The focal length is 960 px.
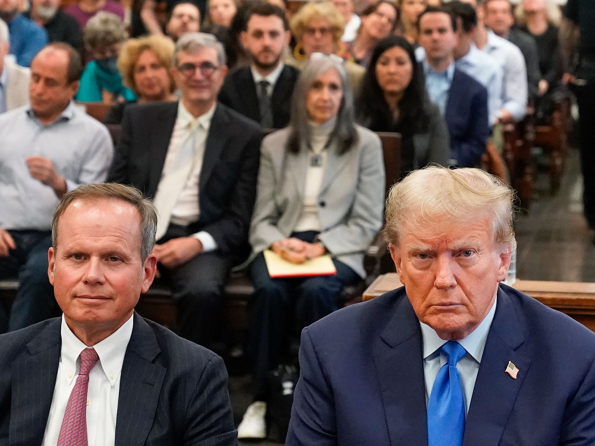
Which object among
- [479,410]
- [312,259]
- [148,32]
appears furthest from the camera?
[148,32]

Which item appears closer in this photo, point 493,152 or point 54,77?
point 54,77

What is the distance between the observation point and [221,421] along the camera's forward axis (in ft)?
6.68

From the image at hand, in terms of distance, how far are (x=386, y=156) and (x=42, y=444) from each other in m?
2.56

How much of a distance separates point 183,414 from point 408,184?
2.20 feet

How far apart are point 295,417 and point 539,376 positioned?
0.49 metres

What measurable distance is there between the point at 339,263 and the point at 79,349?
195 cm

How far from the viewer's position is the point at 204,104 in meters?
4.22

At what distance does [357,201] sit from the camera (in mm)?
4049

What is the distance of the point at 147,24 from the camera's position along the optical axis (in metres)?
7.90

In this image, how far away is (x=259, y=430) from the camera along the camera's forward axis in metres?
3.61

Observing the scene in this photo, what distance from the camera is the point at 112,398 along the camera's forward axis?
2.03 m

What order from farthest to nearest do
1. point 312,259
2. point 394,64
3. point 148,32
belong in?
point 148,32 → point 394,64 → point 312,259

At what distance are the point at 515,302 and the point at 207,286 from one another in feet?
6.37

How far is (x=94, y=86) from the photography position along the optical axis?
608cm

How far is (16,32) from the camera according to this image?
670 cm

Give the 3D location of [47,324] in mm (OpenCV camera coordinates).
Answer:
(-557, 227, 2131)

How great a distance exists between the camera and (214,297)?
12.2ft

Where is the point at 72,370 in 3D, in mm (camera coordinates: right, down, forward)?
(-484, 316, 2055)

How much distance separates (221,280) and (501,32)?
15.2ft

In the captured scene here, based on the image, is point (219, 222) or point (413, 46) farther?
point (413, 46)

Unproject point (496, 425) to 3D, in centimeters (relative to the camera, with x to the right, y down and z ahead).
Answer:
(37, 38, 180)

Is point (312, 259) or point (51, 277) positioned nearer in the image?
point (51, 277)
